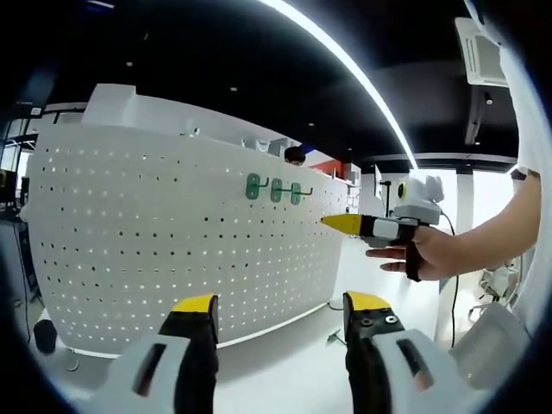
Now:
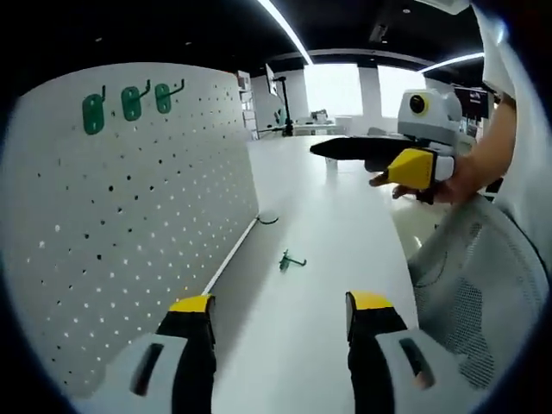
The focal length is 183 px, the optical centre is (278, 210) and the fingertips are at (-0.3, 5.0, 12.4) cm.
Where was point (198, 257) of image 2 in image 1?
[265, 309]
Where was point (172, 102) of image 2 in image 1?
[300, 198]
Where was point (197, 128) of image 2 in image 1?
[311, 221]
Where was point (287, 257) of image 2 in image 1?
[336, 335]
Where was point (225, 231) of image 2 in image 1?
[294, 303]
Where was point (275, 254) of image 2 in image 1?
[328, 331]
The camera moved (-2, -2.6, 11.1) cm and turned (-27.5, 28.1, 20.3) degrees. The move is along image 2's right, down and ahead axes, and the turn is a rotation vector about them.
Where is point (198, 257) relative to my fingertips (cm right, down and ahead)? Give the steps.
Match in image 1: (265, 309)
Lens distortion: too large to triangulate
Depth ≈ 27.3 cm
Right of the camera ≈ -13.1 cm
Down from the camera ≈ 7.7 cm
From the fingertips = (right, down, depth) − fingertips = (-13.1, 7.7, 27.3) − (-0.3, 5.0, 12.4) = (-12.8, 2.7, 14.9) cm
Is that point where the fingertips would close? no
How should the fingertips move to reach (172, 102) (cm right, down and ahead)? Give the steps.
Match in image 1: (300, 198)
Lens distortion: too large to triangulate
Depth ≈ 18.6 cm
Right of the camera ≈ -14.6 cm
Down from the camera ≈ -14.9 cm
From the fingertips = (right, down, depth) − fingertips = (-14.6, -14.9, 18.6) − (-0.3, 5.0, 12.4) = (-14.3, -19.9, 6.2) cm
Is that point where the fingertips would close? no
